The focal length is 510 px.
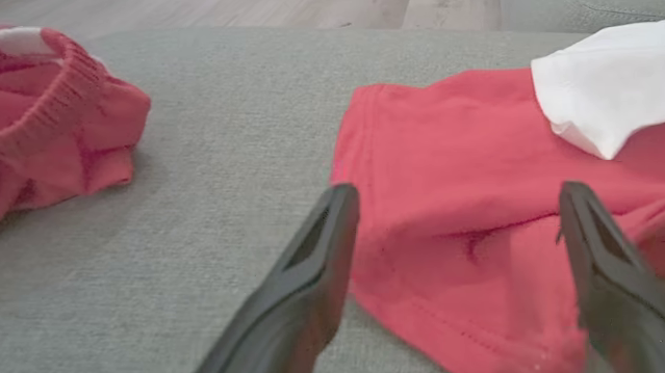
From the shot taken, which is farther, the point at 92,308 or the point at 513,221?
the point at 92,308

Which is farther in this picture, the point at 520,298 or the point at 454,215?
the point at 454,215

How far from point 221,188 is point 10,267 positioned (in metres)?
0.078

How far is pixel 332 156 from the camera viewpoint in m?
0.241

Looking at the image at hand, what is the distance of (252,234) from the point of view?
0.208 m

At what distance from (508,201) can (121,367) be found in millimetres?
131

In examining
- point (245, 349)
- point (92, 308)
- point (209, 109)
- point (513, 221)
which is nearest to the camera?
point (245, 349)

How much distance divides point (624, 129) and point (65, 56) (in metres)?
0.223

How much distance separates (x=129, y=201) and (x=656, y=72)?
0.759 feet

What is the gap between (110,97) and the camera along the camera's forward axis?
22.8 cm

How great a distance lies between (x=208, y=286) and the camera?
19.2cm

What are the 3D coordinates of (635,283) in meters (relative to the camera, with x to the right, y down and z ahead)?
(0.047, 0.016, 0.073)

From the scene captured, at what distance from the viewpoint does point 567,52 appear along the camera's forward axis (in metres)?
0.232

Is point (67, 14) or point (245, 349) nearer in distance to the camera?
point (245, 349)

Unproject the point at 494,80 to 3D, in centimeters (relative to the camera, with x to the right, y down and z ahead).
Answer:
(7.8, -5.2, 23.7)

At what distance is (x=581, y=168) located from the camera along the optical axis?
0.183m

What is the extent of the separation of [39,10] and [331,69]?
1555 mm

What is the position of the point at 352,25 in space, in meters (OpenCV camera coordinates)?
(0.052, -0.426, 1.353)

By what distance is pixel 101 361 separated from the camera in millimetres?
178

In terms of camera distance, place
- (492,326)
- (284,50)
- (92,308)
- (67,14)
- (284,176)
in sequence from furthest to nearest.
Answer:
(67,14) > (284,50) > (284,176) > (92,308) > (492,326)

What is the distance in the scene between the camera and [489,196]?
0.169 m

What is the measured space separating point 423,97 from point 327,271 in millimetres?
164

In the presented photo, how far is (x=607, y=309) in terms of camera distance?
77 mm
